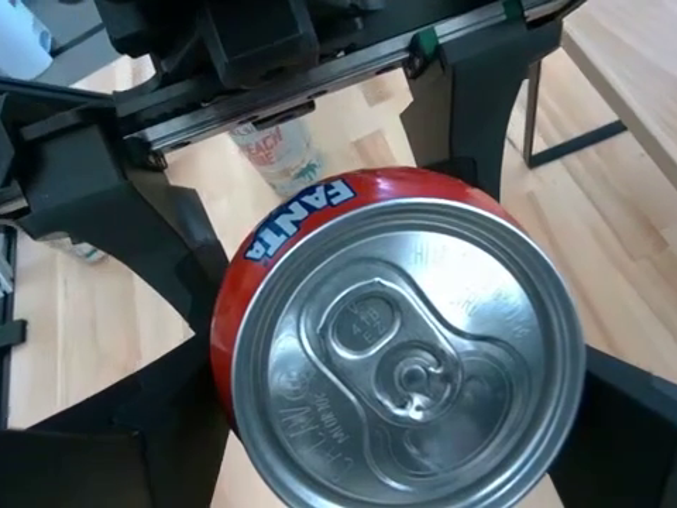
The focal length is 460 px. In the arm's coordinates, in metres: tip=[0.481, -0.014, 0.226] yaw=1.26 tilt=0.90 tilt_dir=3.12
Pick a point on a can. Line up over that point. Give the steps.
Can: pixel (399, 353)
Spot straight below the gripper: (381, 334)
Offset right in the picture ≈ 0.010 m
Offset up in the picture ≈ -0.015 m
Picture right, in the arm's axes = (cos(yaw), sin(yaw)) = (cos(1.26), sin(1.26)) = (0.306, 0.952)
Picture up, in the arm's axes = (-sin(yaw), cos(yaw)) = (-0.952, 0.306)
Move = offset right × picture right + offset up × picture up = 0.010 × (0.306, 0.952) + (-0.015) × (-0.952, 0.306) = (0.017, 0.005) m
Target = tip + move = (0.481, -0.014) + (0.017, 0.005) = (0.498, -0.009) m
Length of the move = √(0.017² + 0.005²) = 0.018 m
Lined up before the move (within 0.02 m)? 0.018 < 0.02, so yes
